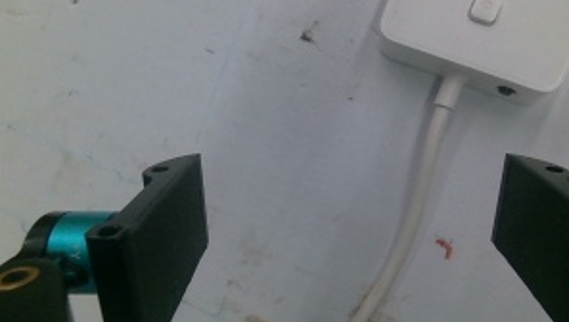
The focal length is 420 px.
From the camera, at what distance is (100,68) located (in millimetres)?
268

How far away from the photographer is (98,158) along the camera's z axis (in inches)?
10.45

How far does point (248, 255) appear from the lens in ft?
0.776

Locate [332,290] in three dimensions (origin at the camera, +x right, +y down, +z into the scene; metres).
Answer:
(0.026, 0.071, 0.223)

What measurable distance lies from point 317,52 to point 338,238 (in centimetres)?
10.3

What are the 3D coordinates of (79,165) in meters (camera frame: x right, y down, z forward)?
(-0.128, 0.003, 0.269)

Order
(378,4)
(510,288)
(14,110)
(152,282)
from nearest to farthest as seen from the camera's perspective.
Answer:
(152,282) → (510,288) → (378,4) → (14,110)

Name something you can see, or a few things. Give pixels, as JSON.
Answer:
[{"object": "cord", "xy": [407, 234]}]

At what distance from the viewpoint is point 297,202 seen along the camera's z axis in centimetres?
23.0

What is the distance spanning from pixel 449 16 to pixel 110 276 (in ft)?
0.579

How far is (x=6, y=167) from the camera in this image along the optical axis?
28.4 cm

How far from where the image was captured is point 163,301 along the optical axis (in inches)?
3.35

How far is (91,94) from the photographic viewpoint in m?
0.269

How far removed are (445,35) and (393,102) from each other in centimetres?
4.5

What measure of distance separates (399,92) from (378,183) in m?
0.049

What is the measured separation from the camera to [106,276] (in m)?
0.074

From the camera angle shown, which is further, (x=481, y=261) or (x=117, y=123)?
(x=117, y=123)

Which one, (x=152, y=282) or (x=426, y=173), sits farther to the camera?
(x=426, y=173)
